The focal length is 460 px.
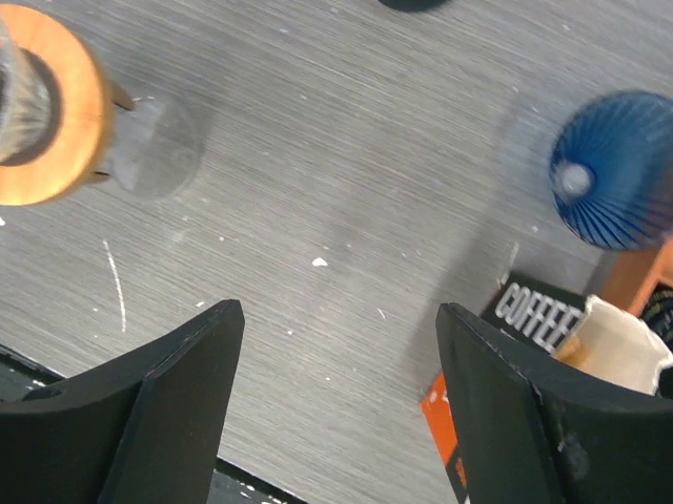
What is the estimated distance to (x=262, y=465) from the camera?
0.387 meters

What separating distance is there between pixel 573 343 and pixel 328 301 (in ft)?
0.633

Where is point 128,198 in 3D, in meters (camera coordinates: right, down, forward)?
(-0.172, -0.044, 0.381)

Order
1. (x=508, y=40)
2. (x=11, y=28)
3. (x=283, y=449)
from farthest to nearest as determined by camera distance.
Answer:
(x=283, y=449), (x=508, y=40), (x=11, y=28)

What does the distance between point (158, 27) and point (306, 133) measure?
148 millimetres

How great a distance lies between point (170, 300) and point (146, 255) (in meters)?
0.043

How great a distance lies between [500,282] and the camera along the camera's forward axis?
0.356 metres

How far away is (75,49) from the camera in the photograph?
22.7cm

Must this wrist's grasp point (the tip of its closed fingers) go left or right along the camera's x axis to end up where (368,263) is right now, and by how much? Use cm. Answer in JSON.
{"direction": "right", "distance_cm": 2.6}

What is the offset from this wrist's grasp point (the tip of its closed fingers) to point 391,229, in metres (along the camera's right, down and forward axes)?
(0.044, -0.038, 0.213)

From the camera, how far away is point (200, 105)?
1.213 feet

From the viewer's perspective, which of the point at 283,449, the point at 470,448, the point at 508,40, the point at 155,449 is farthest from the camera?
the point at 283,449

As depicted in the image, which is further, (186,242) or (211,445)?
(186,242)

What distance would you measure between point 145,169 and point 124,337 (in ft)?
0.472

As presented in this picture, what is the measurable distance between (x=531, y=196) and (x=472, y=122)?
2.91 inches

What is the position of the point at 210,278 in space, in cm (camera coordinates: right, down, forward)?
(-10.4, 2.2, 37.9)

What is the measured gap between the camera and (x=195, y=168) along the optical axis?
1.226 feet

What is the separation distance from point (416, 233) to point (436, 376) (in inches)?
4.62

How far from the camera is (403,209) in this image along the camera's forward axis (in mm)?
360

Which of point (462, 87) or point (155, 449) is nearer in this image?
point (155, 449)

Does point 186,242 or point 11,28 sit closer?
point 11,28

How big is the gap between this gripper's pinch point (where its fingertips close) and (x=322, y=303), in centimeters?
22.4

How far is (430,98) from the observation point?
0.352m

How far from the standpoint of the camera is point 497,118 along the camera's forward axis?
34.9 cm

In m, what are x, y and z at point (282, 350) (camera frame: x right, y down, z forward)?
(-0.045, 0.082, 0.378)

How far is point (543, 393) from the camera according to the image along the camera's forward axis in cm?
7.4

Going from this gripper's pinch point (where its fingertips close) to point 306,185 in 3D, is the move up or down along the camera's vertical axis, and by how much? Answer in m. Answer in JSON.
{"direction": "up", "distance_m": 0.073}
